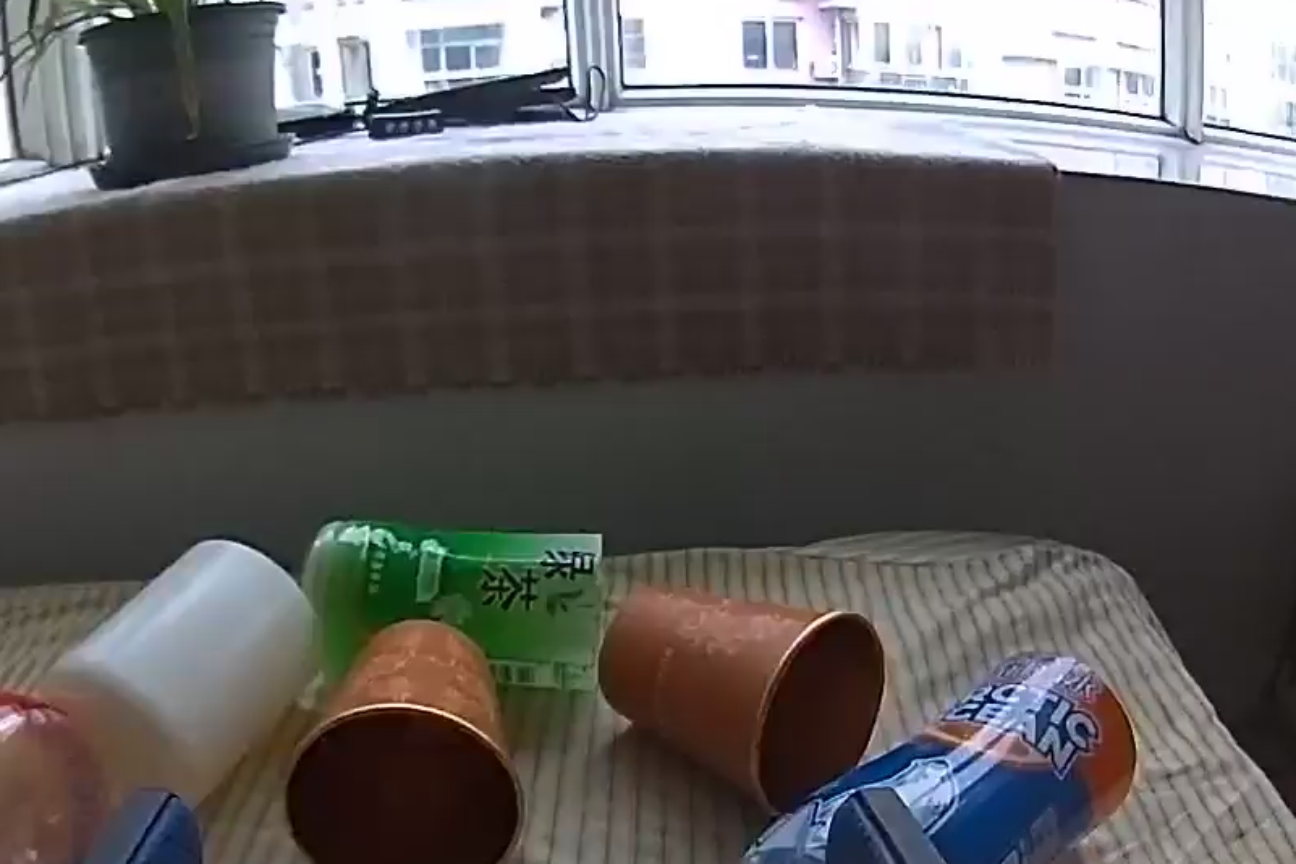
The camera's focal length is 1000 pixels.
the green bottle at <529, 594> to the white cylinder at <196, 669> dist (cm): 12.6
required jaw opening for the white cylinder at <196, 669> (cm): 6.7
camera depth of the green bottle (cm): 37.4
